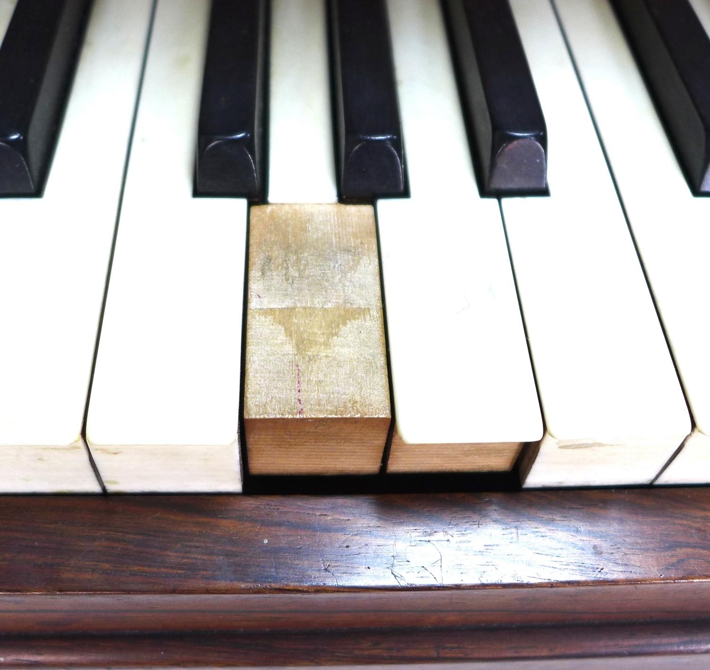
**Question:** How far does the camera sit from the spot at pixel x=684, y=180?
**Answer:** 22.3 cm.

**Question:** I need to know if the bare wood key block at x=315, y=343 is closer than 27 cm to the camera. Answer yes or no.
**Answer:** Yes.

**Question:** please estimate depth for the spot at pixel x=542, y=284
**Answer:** 20.5 cm.

